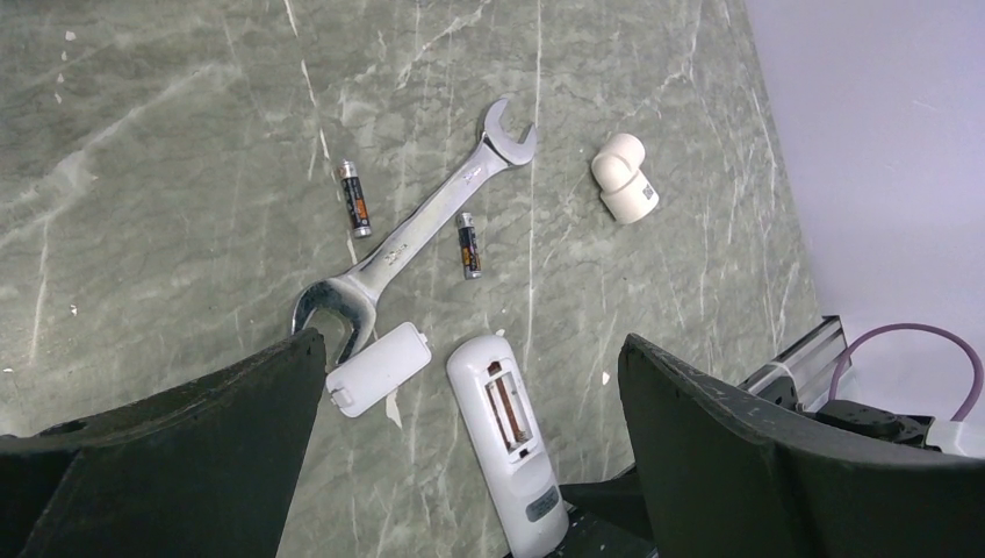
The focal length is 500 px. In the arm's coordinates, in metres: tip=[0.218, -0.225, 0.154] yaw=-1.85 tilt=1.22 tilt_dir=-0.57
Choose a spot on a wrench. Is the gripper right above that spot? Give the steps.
Wrench: pixel (346, 293)
Going straight down, the gripper lands at: (311, 364)
Gap right in the image ≈ 0.011 m
Gap up in the image ≈ 0.037 m
Image right, in the arm's axes = (cos(yaw), sin(yaw)) = (cos(-1.85), sin(-1.85)) = (-0.276, -0.961)
Image up, in the arm's axes = (-sin(yaw), cos(yaw)) = (0.961, -0.276)
Move = gap right × image right + gap up × image up = 0.011 × (-0.276, -0.961) + 0.037 × (0.961, -0.276) = (0.033, -0.021) m
New position = tip + move = (0.218, -0.225) + (0.033, -0.021) = (0.251, -0.246) m
Length of the move = √(0.033² + (-0.021)²) = 0.039 m
Lined up (within 0.02 m)? 0.039 ≥ 0.02, so no
